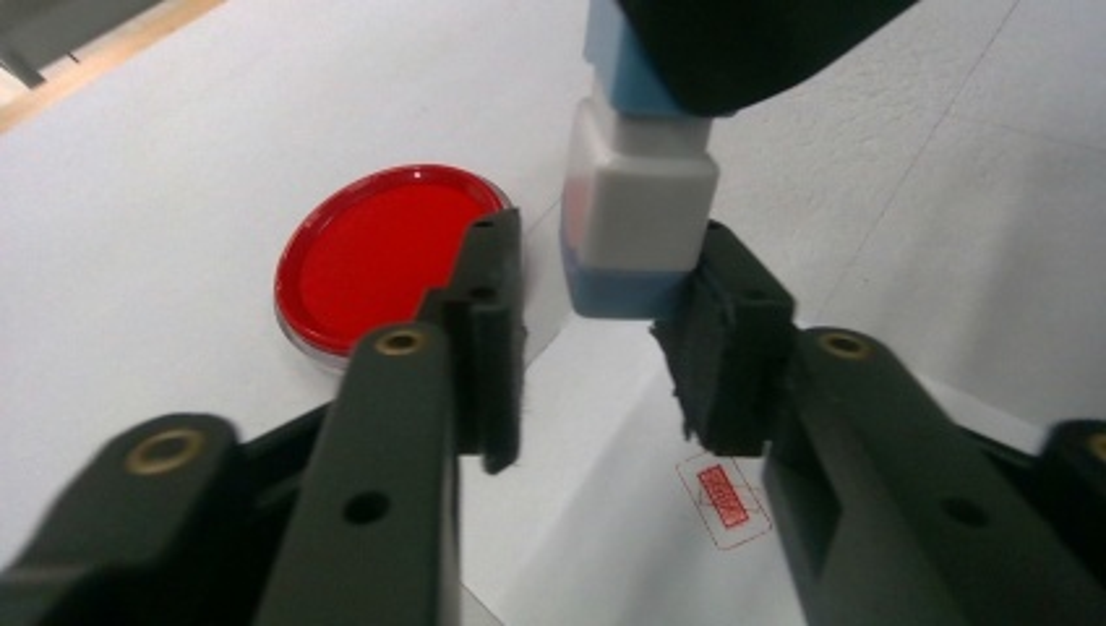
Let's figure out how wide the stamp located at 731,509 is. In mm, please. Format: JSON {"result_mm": 14}
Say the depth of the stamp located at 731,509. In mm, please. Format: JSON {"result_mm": 130}
